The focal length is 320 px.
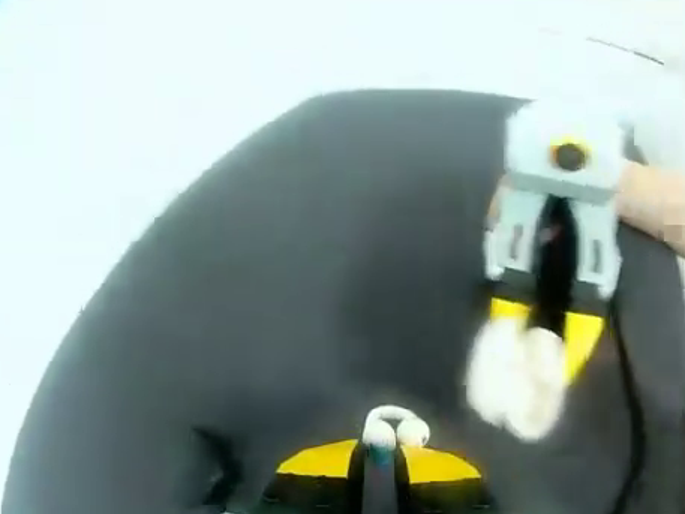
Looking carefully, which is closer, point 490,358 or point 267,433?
point 490,358

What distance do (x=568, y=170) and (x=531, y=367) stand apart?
4.73 inches

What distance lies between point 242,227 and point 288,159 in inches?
6.03

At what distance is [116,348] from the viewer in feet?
0.936

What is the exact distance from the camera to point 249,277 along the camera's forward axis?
11.58 inches

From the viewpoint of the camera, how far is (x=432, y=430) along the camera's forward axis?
0.519 ft

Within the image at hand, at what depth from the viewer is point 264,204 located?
0.383 m

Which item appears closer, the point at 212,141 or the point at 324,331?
the point at 324,331

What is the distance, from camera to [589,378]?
145mm

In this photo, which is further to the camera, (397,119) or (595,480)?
(397,119)

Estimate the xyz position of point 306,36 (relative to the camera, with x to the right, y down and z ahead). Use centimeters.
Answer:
(-10.2, -53.0, 62.3)

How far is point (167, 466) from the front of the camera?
17.7 centimetres

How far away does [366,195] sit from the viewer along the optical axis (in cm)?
33.8

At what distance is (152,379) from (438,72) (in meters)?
0.696

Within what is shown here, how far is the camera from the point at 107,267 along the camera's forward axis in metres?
0.418

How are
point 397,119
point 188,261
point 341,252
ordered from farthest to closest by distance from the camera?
point 397,119 > point 188,261 > point 341,252

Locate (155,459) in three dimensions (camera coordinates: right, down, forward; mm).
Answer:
(-158, 152, 183)

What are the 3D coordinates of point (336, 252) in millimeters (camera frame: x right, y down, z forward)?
(-5, -4, 285)

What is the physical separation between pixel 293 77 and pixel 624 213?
0.683m

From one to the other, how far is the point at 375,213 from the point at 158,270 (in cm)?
27.9

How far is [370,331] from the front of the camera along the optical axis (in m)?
0.218

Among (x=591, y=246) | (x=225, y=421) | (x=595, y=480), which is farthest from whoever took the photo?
(x=225, y=421)

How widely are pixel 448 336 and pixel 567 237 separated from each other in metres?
0.107
